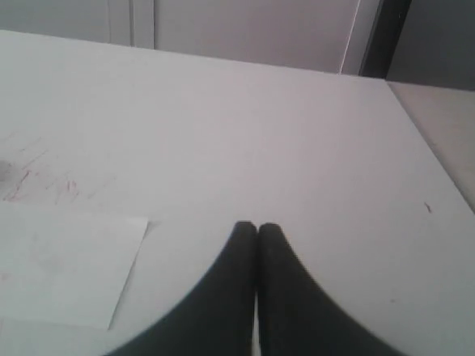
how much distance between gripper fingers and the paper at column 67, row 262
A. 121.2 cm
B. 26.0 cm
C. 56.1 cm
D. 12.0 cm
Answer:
B
